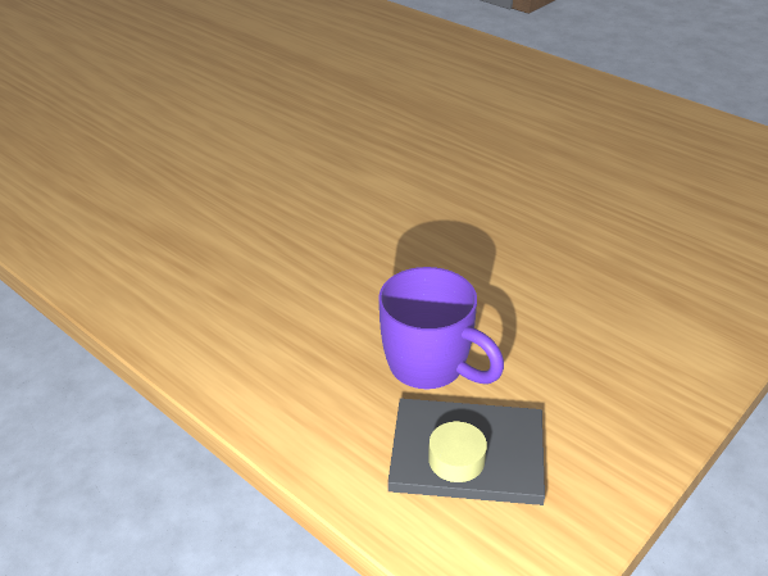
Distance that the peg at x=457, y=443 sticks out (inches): 0.7
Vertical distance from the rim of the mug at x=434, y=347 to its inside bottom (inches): 2.5
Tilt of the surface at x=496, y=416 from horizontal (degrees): 0
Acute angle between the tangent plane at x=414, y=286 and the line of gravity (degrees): 1
